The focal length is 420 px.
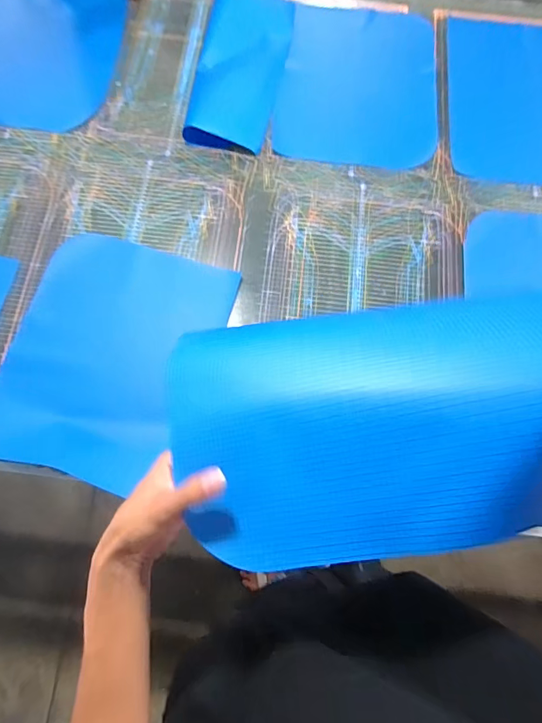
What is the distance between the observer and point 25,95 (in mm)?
981

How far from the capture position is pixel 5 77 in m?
0.985

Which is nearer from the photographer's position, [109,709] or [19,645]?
[109,709]

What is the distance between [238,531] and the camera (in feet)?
1.175

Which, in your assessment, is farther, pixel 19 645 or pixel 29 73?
pixel 19 645

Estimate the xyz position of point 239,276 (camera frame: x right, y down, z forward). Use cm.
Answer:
(-6.4, -17.0, 83.2)

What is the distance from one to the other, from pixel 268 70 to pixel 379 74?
27.7cm

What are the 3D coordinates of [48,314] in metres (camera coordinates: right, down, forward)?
(-0.428, -0.092, 0.791)

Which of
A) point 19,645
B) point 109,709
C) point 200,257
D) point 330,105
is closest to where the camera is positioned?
point 109,709

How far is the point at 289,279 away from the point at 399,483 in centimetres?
55.6

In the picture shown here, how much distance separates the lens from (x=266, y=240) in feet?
2.832

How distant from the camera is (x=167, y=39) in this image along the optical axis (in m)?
1.012

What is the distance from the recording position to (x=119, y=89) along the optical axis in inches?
37.80

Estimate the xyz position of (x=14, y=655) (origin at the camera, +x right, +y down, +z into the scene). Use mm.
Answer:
(-809, 927, 1303)

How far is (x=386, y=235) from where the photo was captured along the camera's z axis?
2.890 ft

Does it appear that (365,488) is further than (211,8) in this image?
No

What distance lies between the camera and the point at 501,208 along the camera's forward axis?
0.912 meters

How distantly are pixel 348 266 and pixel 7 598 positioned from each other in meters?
1.473

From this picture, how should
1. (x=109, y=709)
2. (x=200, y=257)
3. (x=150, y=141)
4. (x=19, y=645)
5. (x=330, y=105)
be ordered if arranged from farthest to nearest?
1. (x=19, y=645)
2. (x=330, y=105)
3. (x=150, y=141)
4. (x=200, y=257)
5. (x=109, y=709)

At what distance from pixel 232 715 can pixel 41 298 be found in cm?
74.4

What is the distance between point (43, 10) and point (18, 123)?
13.93 inches

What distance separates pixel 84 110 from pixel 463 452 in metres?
1.098

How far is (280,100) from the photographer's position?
1.009 m
